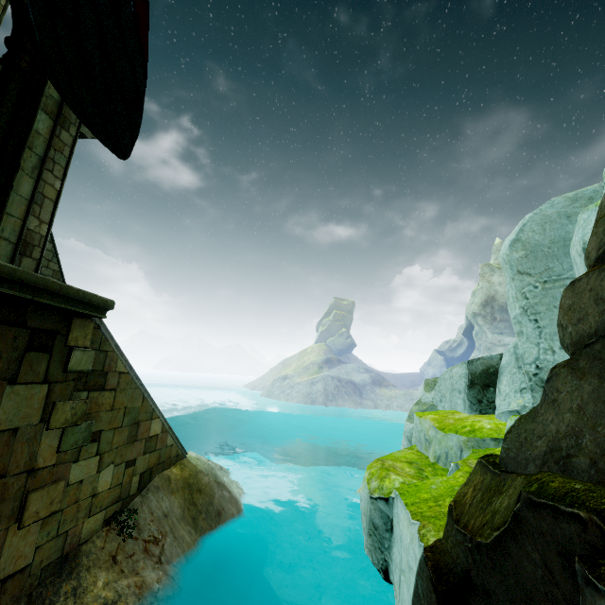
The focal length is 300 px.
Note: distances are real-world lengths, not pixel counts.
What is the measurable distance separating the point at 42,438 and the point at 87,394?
912 millimetres

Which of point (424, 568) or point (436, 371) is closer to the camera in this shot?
point (424, 568)

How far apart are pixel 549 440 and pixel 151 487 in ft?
26.7

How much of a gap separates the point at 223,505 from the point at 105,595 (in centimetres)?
363

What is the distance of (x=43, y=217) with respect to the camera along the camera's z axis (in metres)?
6.68

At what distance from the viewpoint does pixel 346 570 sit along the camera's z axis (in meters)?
7.49

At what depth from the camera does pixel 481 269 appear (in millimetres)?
57562

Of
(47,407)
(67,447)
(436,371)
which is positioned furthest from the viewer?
(436,371)

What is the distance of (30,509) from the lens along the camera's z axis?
4.43 meters

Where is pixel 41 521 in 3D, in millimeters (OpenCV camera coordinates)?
(-3990, 3340, 4617)

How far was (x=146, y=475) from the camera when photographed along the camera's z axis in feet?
23.6

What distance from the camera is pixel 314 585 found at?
6859mm

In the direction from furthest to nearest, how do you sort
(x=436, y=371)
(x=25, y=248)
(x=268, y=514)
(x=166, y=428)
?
1. (x=436, y=371)
2. (x=268, y=514)
3. (x=166, y=428)
4. (x=25, y=248)

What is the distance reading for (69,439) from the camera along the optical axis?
500 centimetres

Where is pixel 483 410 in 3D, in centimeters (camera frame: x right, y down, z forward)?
(487, 291, 814)

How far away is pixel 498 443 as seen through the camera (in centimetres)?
549

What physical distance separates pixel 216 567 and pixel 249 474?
636cm

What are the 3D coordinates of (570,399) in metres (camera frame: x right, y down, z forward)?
(1.98, 0.71, 2.23)

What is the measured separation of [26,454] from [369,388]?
49.7 metres

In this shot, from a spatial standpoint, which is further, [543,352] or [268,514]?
[268,514]

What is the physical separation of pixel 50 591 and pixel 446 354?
7653 cm

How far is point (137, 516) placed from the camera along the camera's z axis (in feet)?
21.4

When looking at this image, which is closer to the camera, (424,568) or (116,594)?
(424,568)
